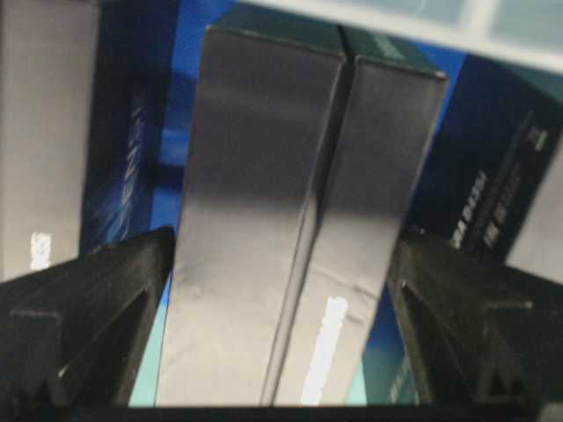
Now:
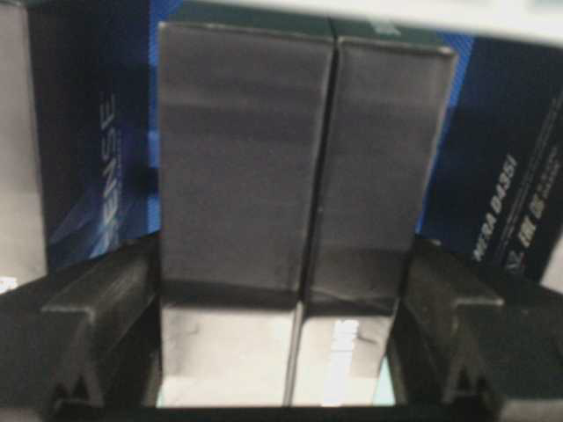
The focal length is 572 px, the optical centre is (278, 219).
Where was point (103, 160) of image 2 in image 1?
[128, 146]
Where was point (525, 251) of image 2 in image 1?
[489, 249]
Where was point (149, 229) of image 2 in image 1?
[153, 219]
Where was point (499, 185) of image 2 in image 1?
[470, 197]
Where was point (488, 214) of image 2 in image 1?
[460, 222]
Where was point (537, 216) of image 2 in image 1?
[500, 221]
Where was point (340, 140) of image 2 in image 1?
[344, 139]
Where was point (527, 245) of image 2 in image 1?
[490, 245]
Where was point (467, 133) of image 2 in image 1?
[446, 153]
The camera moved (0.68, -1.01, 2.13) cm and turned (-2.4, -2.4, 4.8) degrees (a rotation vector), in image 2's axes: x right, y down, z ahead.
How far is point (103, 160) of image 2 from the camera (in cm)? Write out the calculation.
In image 1: (128, 146)
Lens distortion: small
With the camera's turn undone = (128, 146) rotated by (2.4, 2.4, -4.8) degrees = (146, 134)
Parallax in x = 146 - 103 = 43 px
Pixels from centre = 146 - 278 = -132 px
Depth = (focal length * move right - pixels from centre * move ahead) / parallax = (572 * 0.68 - (-132) * 2.13) / 43 = (388.96 - (-281.16)) / 43 = 670.12 / 43 = 15.6 cm
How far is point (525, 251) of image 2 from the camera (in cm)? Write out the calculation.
In image 1: (489, 249)
Lens distortion: small
With the camera's turn undone = (489, 249) rotated by (2.4, 2.4, -4.8) degrees = (517, 206)
Parallax in y = 206 - 251 = -45 px
Pixels from centre = 206 - 219 = -13 px
Depth = (focal length * move down - pixels from centre * move ahead) / parallax = (572 * (-1.01) - (-13) * 2.13) / (-45) = (-577.72 - (-27.69)) / (-45) = -550.03 / (-45) = 12.2 cm
